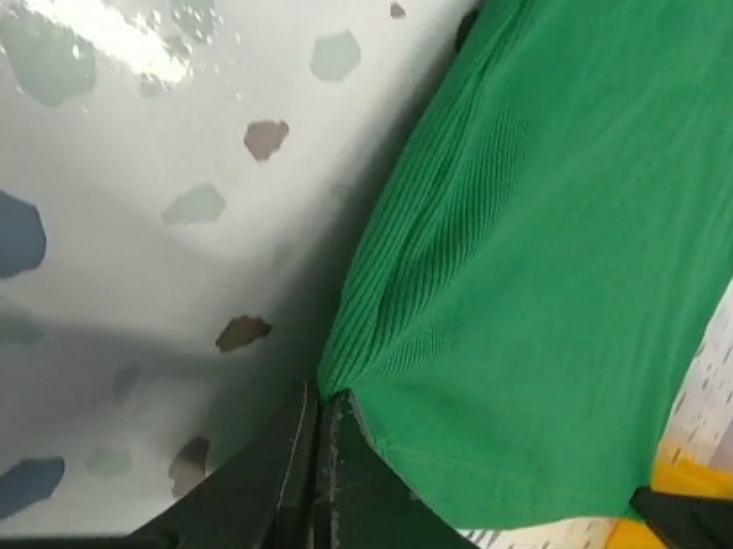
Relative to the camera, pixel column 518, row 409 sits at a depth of 27.8 cm.
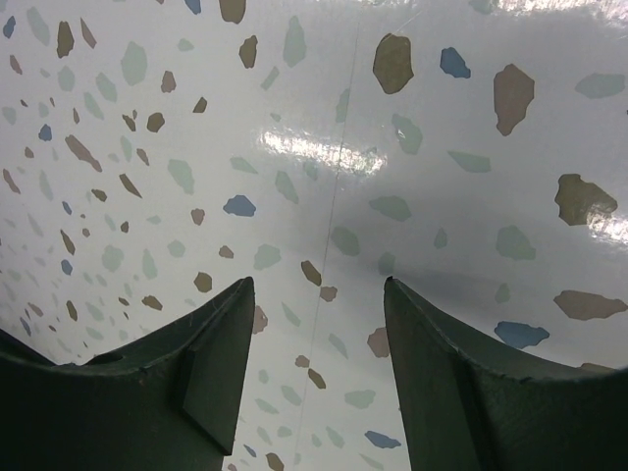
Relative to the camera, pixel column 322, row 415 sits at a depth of 22.3 cm.
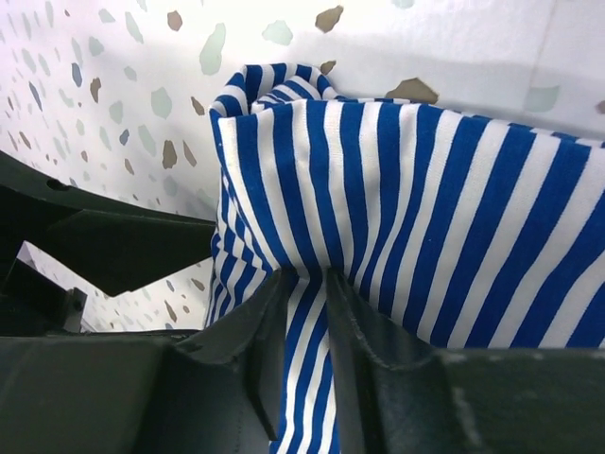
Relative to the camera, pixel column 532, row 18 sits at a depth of 8.3 cm.
